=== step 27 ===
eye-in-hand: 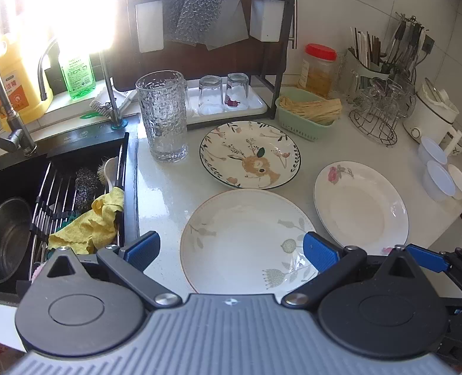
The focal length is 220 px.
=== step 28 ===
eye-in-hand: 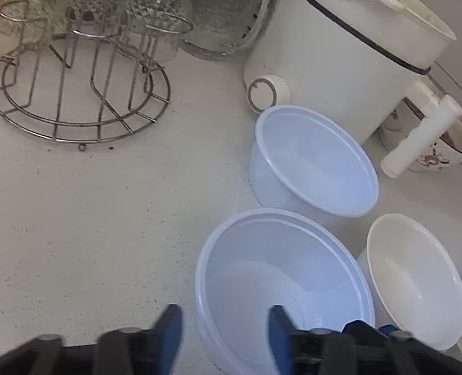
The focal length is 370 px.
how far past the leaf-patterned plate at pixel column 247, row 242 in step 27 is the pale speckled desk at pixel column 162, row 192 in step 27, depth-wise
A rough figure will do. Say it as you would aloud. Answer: Fifty-four millimetres
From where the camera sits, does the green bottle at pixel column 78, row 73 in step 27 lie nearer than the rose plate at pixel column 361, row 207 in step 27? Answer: No
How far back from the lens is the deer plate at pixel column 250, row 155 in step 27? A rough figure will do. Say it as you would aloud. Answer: Four hundred nineteen millimetres
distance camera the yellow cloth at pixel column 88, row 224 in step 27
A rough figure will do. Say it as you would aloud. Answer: Three hundred seventy-one millimetres
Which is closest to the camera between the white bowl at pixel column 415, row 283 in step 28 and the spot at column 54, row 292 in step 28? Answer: The spot at column 54, row 292 in step 28
